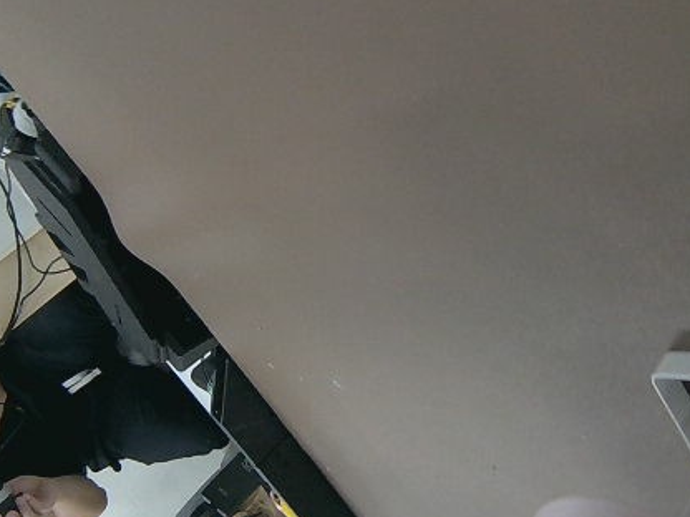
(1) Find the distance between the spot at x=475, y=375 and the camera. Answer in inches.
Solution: around 17.8 inches
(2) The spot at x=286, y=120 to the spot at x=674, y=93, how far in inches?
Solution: around 8.3 inches
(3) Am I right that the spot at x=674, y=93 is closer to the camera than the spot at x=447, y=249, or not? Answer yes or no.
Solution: yes
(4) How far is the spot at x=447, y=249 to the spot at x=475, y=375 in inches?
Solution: around 4.1 inches
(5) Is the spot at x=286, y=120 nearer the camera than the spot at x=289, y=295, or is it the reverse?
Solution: the spot at x=286, y=120
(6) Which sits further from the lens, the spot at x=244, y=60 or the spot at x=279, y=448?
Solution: the spot at x=279, y=448
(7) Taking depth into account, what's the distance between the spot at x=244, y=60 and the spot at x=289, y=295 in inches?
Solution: around 8.3 inches
